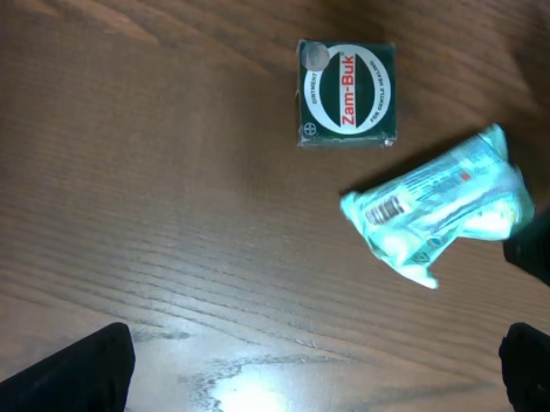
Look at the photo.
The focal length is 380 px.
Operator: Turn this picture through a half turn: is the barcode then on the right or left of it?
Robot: left
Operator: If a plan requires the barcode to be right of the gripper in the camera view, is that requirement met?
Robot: yes
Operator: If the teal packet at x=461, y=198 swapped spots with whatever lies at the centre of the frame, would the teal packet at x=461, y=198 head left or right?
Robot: left
